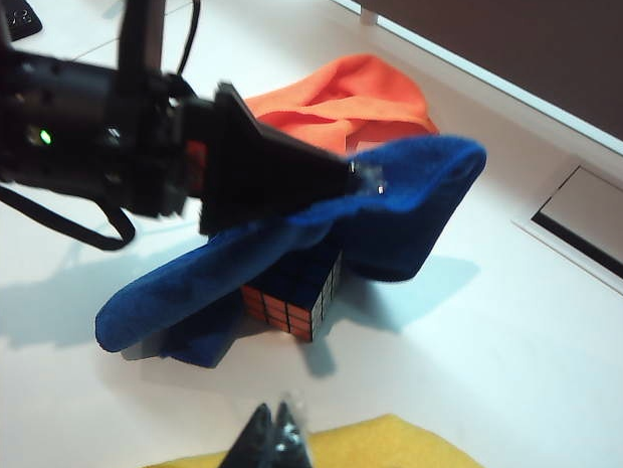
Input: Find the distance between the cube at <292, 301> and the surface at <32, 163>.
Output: 17.8 cm
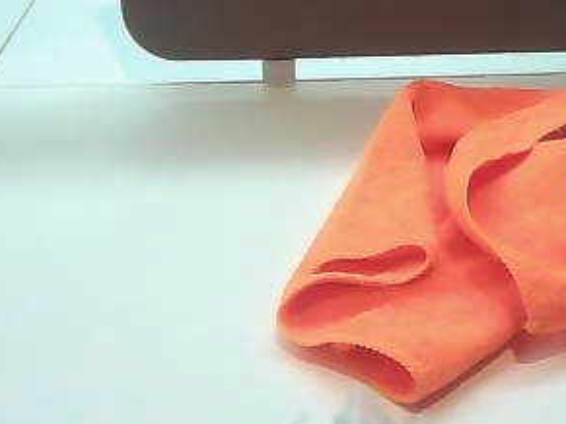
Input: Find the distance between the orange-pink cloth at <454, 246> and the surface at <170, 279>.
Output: 13.5 cm
